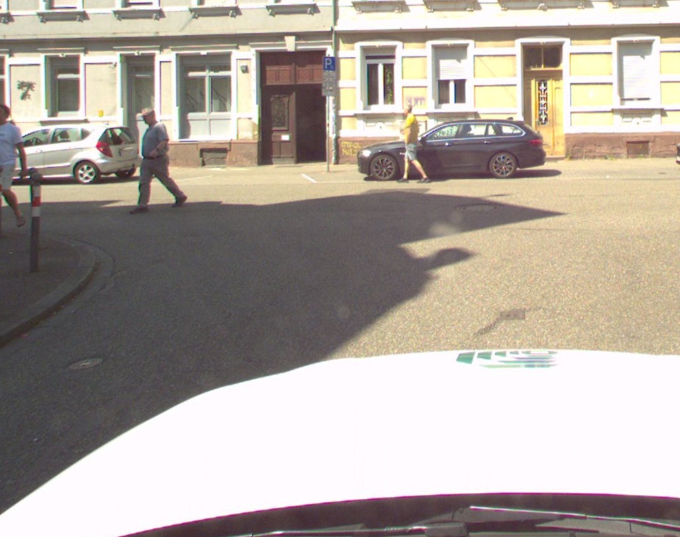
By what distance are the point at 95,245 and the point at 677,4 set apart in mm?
17066

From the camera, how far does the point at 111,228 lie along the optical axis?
1100cm

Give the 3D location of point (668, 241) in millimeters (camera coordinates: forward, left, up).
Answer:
(6680, -3729, 206)

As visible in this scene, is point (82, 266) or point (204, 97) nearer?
point (82, 266)

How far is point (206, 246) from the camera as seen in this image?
339 inches

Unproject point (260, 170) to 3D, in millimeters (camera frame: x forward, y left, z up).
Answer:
(20367, 2346, 3008)

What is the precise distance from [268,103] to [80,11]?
696 cm

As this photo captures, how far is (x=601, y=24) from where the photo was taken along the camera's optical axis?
57.4 feet

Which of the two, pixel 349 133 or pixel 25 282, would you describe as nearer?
pixel 25 282

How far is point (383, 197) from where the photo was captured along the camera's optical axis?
468 inches

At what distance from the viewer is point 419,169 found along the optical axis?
14813 millimetres

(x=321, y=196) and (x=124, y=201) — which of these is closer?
(x=321, y=196)

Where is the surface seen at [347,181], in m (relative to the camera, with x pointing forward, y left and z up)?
(16.29, -0.20, 2.15)

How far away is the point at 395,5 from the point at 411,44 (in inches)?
53.8

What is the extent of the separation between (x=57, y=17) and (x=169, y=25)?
3.83 m

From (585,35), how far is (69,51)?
17.2 m

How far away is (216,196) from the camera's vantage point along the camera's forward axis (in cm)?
1388

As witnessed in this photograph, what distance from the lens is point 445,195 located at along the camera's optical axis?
38.6 ft

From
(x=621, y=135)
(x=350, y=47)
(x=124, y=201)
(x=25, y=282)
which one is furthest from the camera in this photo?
(x=350, y=47)

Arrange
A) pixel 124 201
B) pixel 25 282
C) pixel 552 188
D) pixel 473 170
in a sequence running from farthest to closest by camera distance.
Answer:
pixel 473 170 > pixel 124 201 > pixel 552 188 > pixel 25 282

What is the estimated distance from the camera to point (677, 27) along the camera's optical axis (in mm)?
16965

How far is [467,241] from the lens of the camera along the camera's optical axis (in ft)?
24.4

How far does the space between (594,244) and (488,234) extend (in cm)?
139
